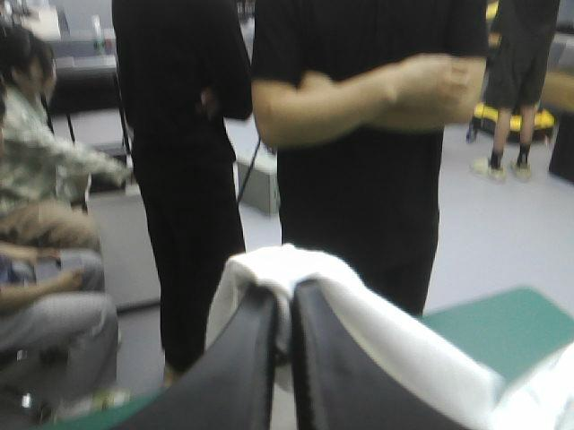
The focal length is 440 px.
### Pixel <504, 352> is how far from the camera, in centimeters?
about 83.5 cm

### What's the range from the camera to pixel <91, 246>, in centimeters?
about 201.4 cm

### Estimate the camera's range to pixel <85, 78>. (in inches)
about 104.7 in

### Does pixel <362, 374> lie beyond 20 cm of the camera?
no

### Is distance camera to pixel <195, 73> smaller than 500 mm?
no

